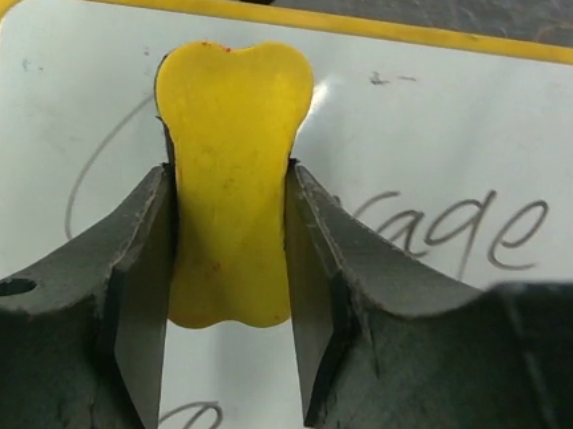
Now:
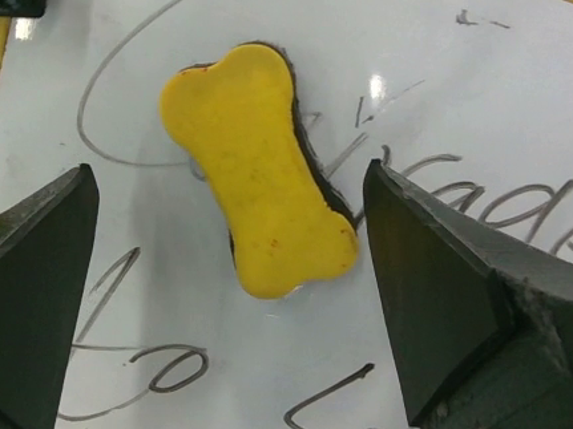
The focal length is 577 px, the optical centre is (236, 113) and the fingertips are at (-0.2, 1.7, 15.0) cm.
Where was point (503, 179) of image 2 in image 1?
[437, 202]
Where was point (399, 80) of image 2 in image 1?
[336, 140]
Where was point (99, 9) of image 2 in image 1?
[66, 132]
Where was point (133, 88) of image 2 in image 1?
[108, 193]
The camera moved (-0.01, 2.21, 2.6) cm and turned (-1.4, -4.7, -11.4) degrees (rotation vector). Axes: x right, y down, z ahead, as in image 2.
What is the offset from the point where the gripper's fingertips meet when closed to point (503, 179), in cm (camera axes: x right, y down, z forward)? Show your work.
In image 1: (437, 202)
Lens distortion: small
Corrected for the turn = (437, 202) rotated by (1.4, 4.7, 11.4) degrees = (469, 234)
Parallax in y = 234 − 179 = 55 px
Pixels from centre = 234 − 113 = 121 px
Depth = (focal length × move down − pixels from centre × move ahead) ÷ parallax = (577 × 2.21 − 121 × 2.6) ÷ 55 = (1275.17 − 314.6) ÷ 55 = 960.57 ÷ 55 = 17.5 cm
Right of the camera = (x − centre x) × depth ÷ focal length = (503 − 236) × 17.5 ÷ 577 = 8.1 cm
Down from the camera = (y − centre y) × depth ÷ focal length = (179 − 113) × 17.5 ÷ 577 = 2.0 cm
From the fingertips = (right, down, depth) − fingertips = (8.1, 2.0, 17.5) − (-0.2, 1.7, 15.0) = (8.3, 0.3, 2.5) cm
Between the fingers? no
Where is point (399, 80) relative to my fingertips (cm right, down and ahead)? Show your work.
In image 1: (336, 140)
Lens distortion: small
Corrected for the turn = (336, 140) rotated by (1.4, 4.7, 11.4) degrees = (379, 151)
Parallax in y = 151 − 80 = 71 px
Pixels from centre = 151 − 113 = 38 px
Depth = (focal length × move down − pixels from centre × move ahead) ÷ parallax = (577 × 2.21 − 38 × 2.6) ÷ 71 = (1275.17 − 98.8) ÷ 71 = 1176.37 ÷ 71 = 16.6 cm
Right of the camera = (x − centre x) × depth ÷ focal length = (399 − 236) × 16.6 ÷ 577 = 4.7 cm
Down from the camera = (y − centre y) × depth ÷ focal length = (80 − 113) × 16.6 ÷ 577 = -0.9 cm
From the fingertips = (right, down, depth) − fingertips = (4.7, -0.9, 16.6) − (-0.2, 1.7, 15.0) = (4.9, -2.6, 1.6) cm
Between the fingers? no
